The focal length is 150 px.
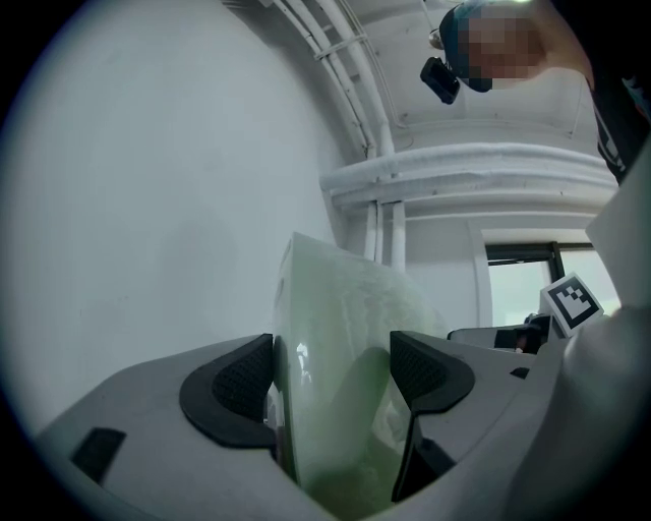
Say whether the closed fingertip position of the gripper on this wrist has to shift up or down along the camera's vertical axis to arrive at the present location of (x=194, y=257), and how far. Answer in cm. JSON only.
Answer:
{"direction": "up", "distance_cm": 6.2}

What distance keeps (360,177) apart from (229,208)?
2.605ft

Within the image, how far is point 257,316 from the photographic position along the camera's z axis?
615 mm

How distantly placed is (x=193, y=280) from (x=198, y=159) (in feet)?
1.37

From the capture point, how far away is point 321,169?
105.4cm

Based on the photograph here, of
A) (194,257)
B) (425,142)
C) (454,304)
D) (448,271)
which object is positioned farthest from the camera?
(425,142)

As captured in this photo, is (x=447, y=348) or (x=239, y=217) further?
(x=239, y=217)

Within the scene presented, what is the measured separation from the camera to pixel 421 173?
0.85m

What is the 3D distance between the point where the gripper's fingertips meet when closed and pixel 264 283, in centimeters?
62.1

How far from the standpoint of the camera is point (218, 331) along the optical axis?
462 mm

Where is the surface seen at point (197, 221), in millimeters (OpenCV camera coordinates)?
(-430, -130, 413)

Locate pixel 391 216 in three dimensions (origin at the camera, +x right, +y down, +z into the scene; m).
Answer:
(0.488, -0.342, 1.108)

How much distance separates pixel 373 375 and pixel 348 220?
144.8 cm

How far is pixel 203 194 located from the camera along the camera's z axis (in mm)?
421

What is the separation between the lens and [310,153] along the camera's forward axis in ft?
3.06

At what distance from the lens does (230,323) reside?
1.665ft

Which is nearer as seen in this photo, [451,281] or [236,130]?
[236,130]

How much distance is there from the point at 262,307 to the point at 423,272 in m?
1.04

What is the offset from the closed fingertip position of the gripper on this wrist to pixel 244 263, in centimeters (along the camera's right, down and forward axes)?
(-34.1, -4.4, 46.4)

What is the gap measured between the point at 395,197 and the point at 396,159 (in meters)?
0.28

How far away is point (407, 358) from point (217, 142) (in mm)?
771

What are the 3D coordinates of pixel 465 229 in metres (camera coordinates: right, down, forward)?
(1.021, -0.232, 0.905)

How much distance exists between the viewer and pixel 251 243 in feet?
1.98

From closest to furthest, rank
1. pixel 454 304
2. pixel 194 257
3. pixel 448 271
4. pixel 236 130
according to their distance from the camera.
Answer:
pixel 194 257, pixel 236 130, pixel 454 304, pixel 448 271

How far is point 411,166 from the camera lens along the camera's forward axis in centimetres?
74.7

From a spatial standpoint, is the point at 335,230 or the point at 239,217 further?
the point at 335,230

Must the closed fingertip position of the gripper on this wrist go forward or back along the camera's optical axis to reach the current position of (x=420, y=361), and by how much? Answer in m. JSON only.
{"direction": "back", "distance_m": 0.051}
